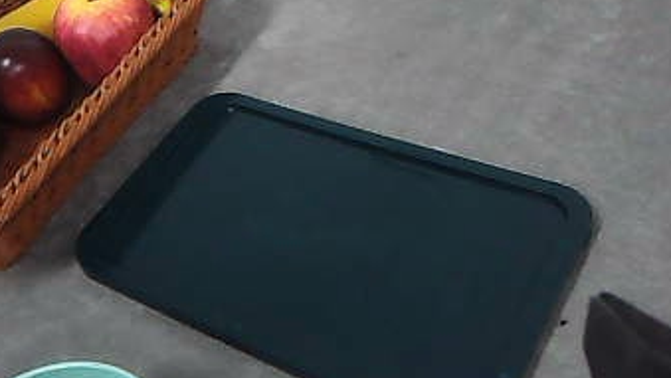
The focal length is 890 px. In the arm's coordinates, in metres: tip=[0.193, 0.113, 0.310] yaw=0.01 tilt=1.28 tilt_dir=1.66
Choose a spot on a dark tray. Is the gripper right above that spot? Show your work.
Dark tray: pixel (341, 262)
Spot straight below the gripper: below the image
Offset right in the image ≈ -0.021 m
Offset up in the image ≈ 0.252 m
Image right, in the arm's axes = (cos(yaw), sin(yaw)) = (cos(0.01), sin(0.01)) = (1.000, 0.010)
Image up, in the arm's axes = (-sin(yaw), cos(yaw)) = (-0.010, 1.000)
Move = offset right · image right + offset up · image up = -0.021 · (1.000, 0.010) + 0.252 · (-0.010, 1.000) = (-0.024, 0.252) m
Goal = tip + move = (0.193, 0.113) + (-0.024, 0.252) = (0.169, 0.365) m
Length of the move = √((-0.024)² + 0.252²) = 0.253 m
Lined up (within 0.02 m)? 0.253 ≥ 0.02, so no
